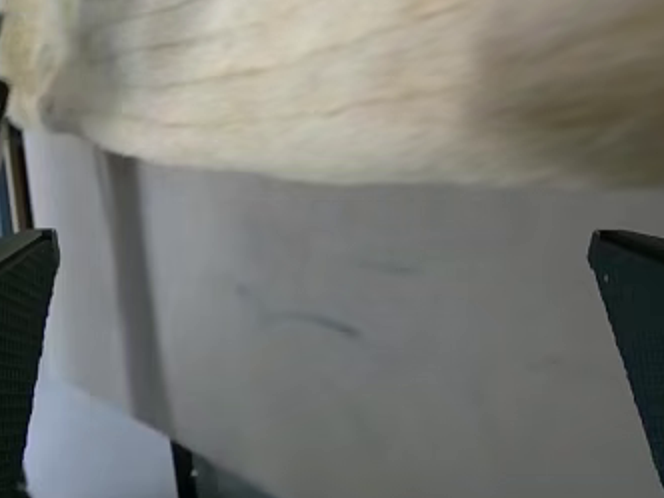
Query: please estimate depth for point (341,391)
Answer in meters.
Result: Maybe 0.221 m.
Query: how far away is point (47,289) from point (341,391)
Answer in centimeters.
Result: They're about 13.5 cm apart.
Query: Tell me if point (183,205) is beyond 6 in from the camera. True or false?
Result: True
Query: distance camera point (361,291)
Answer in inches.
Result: Roughly 7.9 in.
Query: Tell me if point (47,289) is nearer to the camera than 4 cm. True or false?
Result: False
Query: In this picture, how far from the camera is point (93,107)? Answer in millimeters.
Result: Close to 335 mm.
